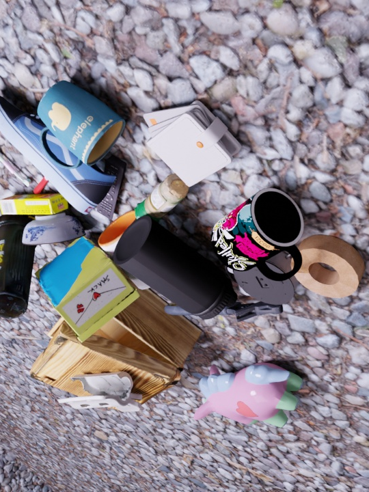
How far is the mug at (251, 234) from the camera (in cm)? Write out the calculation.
Edges: (272, 187), (272, 280)
True size across the view ≈ 12.4 cm
Size in the image = 280 - 187 = 93 px
Focal length ≈ 630 px
Distance from the camera = focal length · true size / size in the image = 630 · 12.4 / 93 = 84.0 cm
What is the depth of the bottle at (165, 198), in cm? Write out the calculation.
Edges: (137, 218), (179, 178)
True size across the view ≈ 8.7 cm
Size in the image = √((179 - 137)² + (218 - 178)²) = 58 px
Distance from the camera = focal length · true size / size in the image = 630 · 8.7 / 58 = 94.5 cm
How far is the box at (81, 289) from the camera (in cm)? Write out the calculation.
Edges: (59, 254), (111, 319)
True size across the view ≈ 13.9 cm
Size in the image = √((111 - 59)² + (319 - 254)²) = 83 px
Distance from the camera = focal length · true size / size in the image = 630 · 13.9 / 83 = 105.5 cm
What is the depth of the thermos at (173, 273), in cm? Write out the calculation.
Edges: (124, 231), (230, 306)
True size across the view ≈ 20.1 cm
Size in the image = √((230 - 124)² + (306 - 231)²) = 130 px
Distance from the camera = focal length · true size / size in the image = 630 · 20.1 / 130 = 97.4 cm
